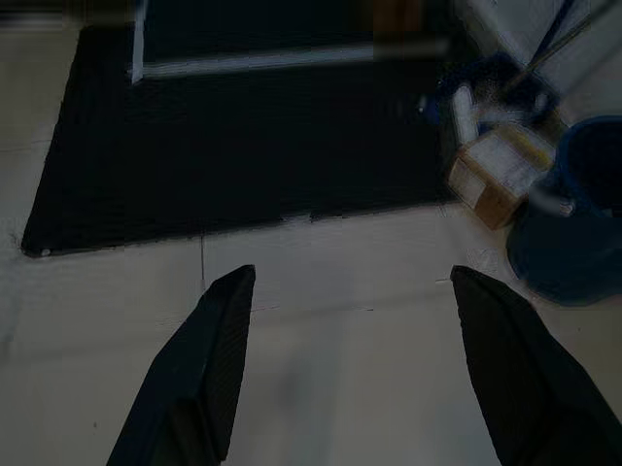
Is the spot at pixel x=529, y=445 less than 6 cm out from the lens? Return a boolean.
false
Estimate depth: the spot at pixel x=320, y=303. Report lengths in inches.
31.6 in
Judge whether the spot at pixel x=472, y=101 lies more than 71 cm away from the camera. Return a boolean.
true
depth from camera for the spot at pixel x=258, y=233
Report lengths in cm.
88.5 cm
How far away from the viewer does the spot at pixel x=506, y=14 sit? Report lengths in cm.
110.9 cm
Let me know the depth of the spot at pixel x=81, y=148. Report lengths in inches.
39.9 in
